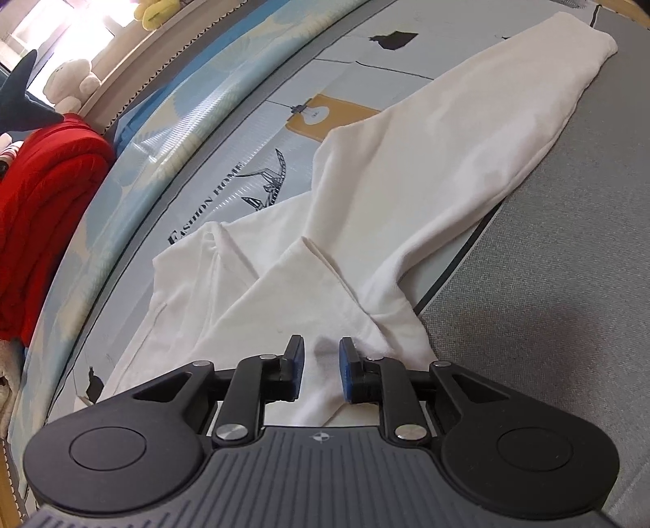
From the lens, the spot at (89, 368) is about 33.0cm away.
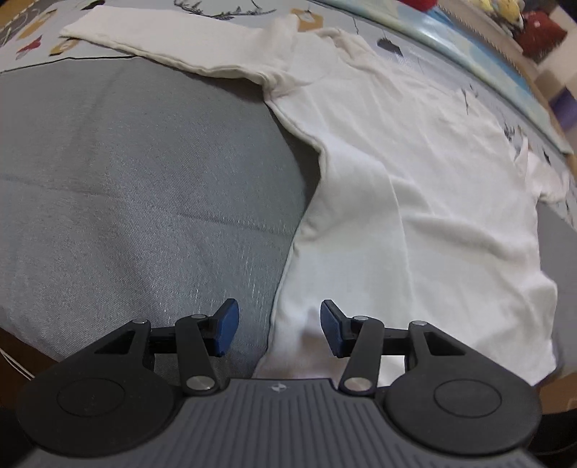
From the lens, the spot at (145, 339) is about 7.9cm away.
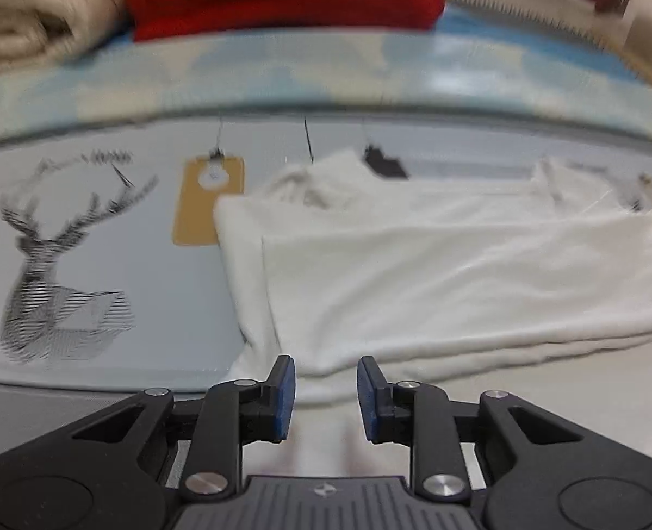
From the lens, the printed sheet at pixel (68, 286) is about 27.8cm away.
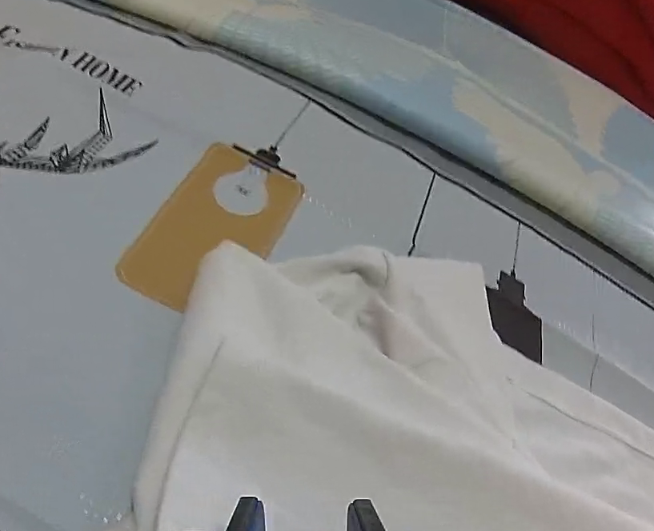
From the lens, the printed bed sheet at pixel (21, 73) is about 32.8cm away.
